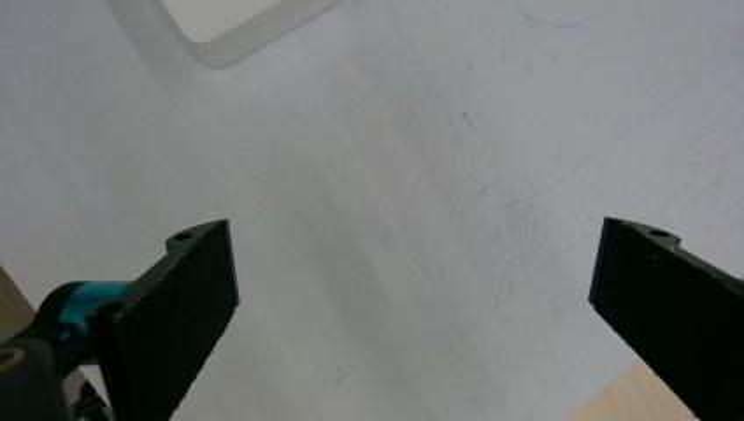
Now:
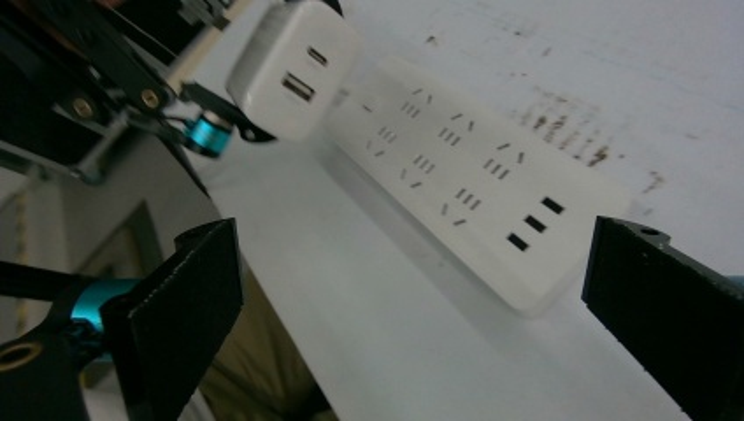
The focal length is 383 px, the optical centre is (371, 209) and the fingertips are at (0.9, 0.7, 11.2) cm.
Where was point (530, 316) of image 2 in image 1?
[213, 63]
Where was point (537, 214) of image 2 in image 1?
out of view
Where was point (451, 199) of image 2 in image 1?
out of view
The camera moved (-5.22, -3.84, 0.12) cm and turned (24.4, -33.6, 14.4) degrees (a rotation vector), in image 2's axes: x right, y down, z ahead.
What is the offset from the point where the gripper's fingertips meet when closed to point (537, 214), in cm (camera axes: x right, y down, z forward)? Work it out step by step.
Match in image 1: out of view, so can't triangulate
Depth ≈ 21.4 cm
Right of the camera = (x − centre x) × depth ÷ focal length = (537 − 371) × 21.4 ÷ 383 = 9.3 cm
Down from the camera = (y − centre y) × depth ÷ focal length = (214 − 209) × 21.4 ÷ 383 = 0.3 cm
From the fingertips = (right, down, depth) − fingertips = (9.3, 0.3, 21.4) − (0.9, 0.7, 11.2) = (8.4, -0.4, 10.2) cm
If I closed now, would that point be between the fingertips? no
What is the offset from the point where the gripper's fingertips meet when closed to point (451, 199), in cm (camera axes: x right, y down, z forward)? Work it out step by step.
Match in image 1: out of view, so can't triangulate
Depth ≈ 24.1 cm
Right of the camera = (x − centre x) × depth ÷ focal length = (451 − 371) × 24.1 ÷ 383 = 5.0 cm
Down from the camera = (y − centre y) × depth ÷ focal length = (199 − 209) × 24.1 ÷ 383 = -0.6 cm
From the fingertips = (right, down, depth) − fingertips = (5.0, -0.6, 24.1) − (0.9, 0.7, 11.2) = (4.1, -1.3, 12.9) cm
If I closed now, would that point be between the fingertips? no
